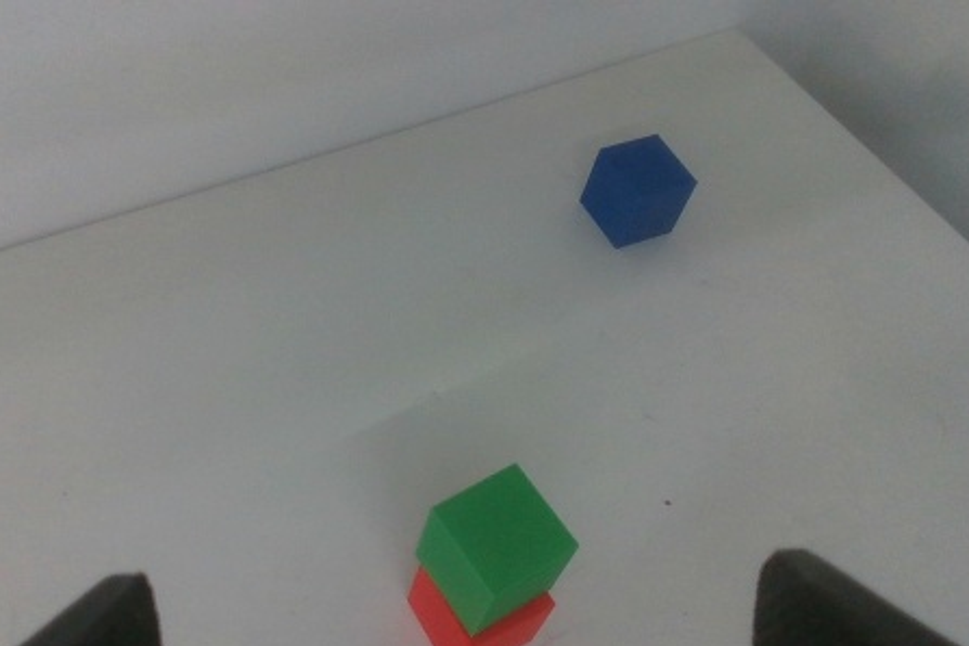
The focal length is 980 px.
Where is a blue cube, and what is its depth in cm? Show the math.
Location: (638, 187)
Opposite edges: (602, 149), (670, 231)
Apparent size = sqrt((670 - 602)**2 + (231 - 149)**2) = 107 px
True size ~ 7.8 cm
Depth = focal length * true size / apparent size = 980 * 7.8 / 107 = 71.4 cm
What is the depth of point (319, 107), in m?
0.654
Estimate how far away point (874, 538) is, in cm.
59.1
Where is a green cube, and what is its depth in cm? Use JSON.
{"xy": [499, 545], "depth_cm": 42.2}
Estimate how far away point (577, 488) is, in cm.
59.1
